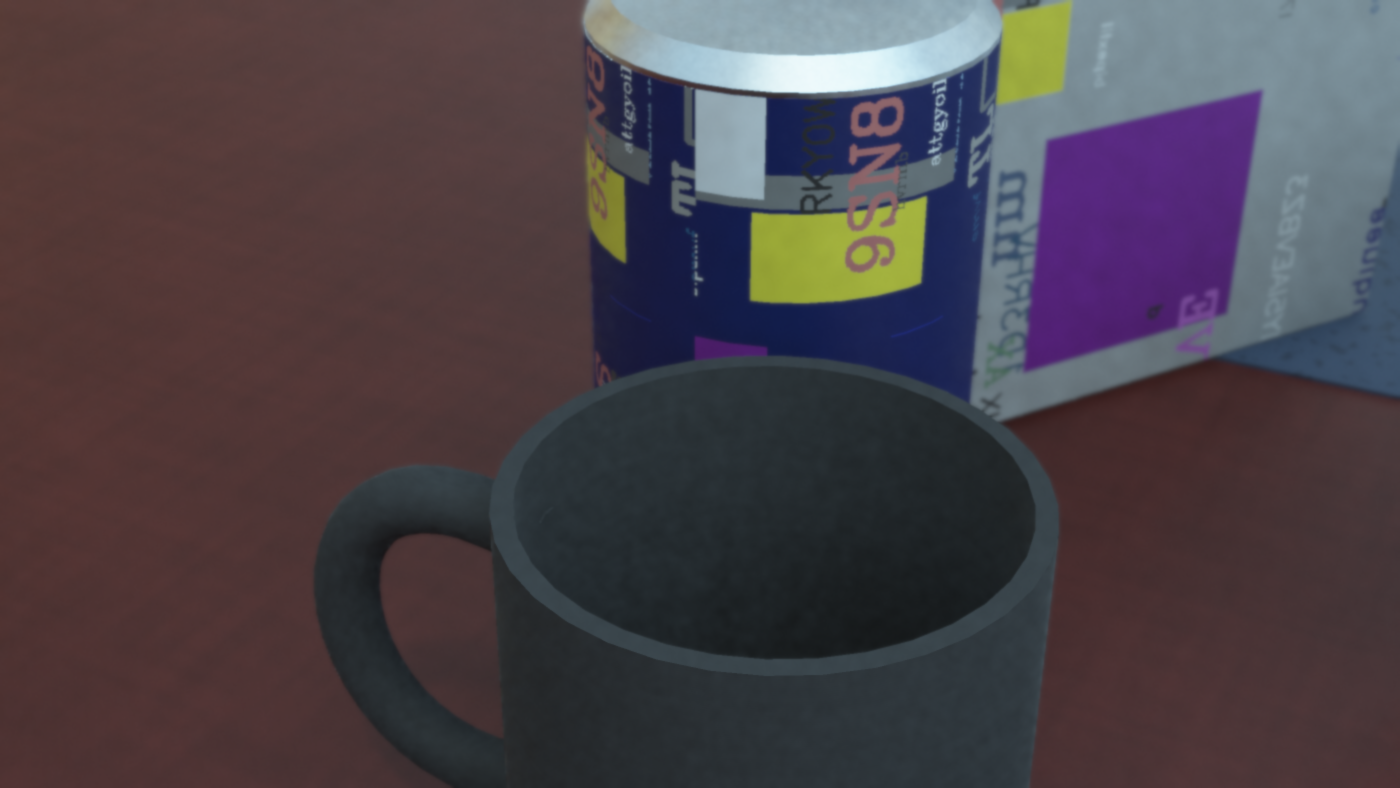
How far from the camera would you say the mug at pixel column 726, row 564 is?
(a) 20.9 inches (b) 11.8 inches
Answer: b
How far from the camera would you say the spot at pixel column 603, row 658 is?
(a) 9.0 inches (b) 32.2 inches (c) 13.8 inches (d) 21.0 inches
Answer: a
How far from the camera would you say the spot at pixel column 1061, row 182 is?
(a) 32.8 inches (b) 15.7 inches
Answer: b
